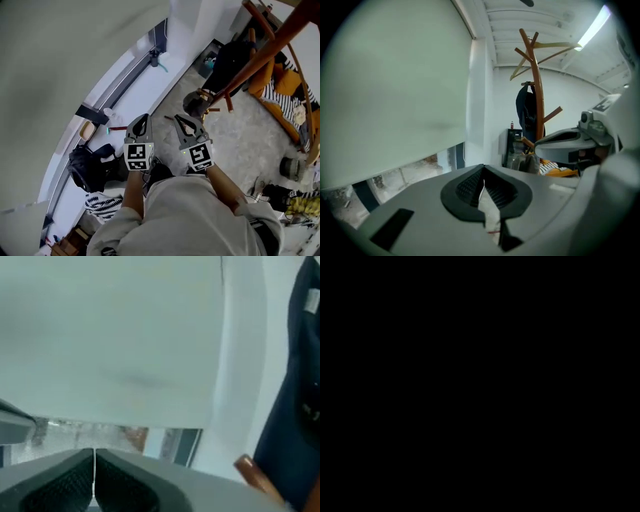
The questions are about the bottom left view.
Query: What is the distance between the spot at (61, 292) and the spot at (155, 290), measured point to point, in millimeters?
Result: roughly 368 mm
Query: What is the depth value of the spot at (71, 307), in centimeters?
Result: 47.4 cm.
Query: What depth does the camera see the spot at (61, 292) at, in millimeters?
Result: It's roughly 448 mm from the lens.
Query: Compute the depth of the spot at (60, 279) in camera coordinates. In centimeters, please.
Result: Close to 43.9 cm.
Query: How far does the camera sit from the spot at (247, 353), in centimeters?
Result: It's about 76.5 cm away.
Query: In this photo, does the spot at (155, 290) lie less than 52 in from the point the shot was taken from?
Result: yes
